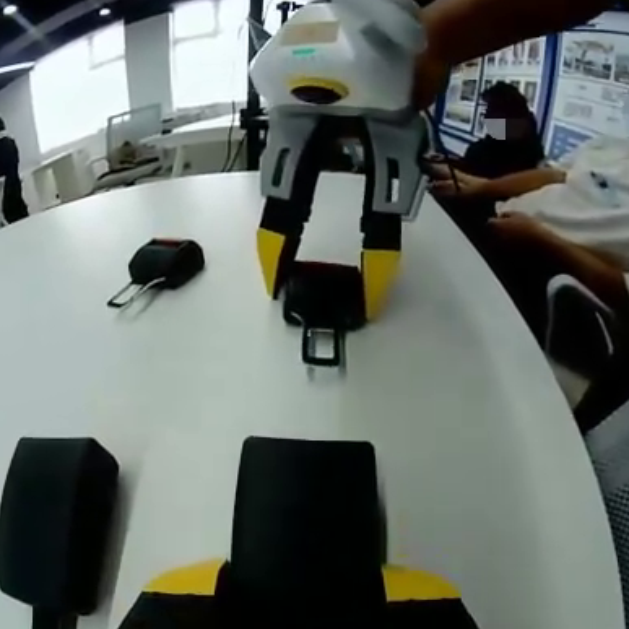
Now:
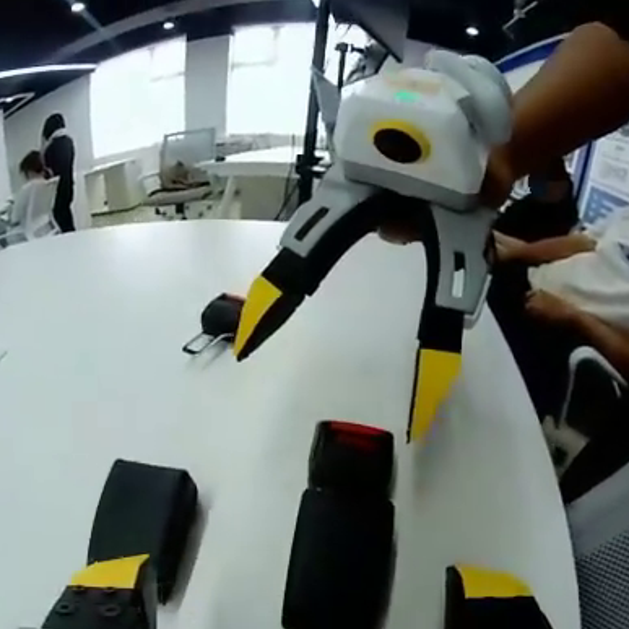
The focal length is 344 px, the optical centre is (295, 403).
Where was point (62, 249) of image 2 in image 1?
[4, 238]
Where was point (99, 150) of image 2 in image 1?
[45, 145]
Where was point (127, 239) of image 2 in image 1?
[70, 214]
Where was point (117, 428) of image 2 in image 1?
[40, 403]
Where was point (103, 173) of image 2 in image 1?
[50, 166]
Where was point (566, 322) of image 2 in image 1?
[542, 251]
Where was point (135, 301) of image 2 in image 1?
[67, 269]
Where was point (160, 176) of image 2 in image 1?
[107, 159]
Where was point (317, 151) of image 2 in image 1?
[261, 103]
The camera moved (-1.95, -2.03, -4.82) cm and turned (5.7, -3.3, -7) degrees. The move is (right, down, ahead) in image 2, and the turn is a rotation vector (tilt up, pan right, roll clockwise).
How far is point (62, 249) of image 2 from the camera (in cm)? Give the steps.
Same point in image 1: (4, 238)
Lens distortion: too large to triangulate
Depth ≈ 54.9 cm
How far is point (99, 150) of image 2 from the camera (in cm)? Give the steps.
Same point in image 1: (45, 145)
Lens distortion: too large to triangulate
Depth ≈ 329.2 cm
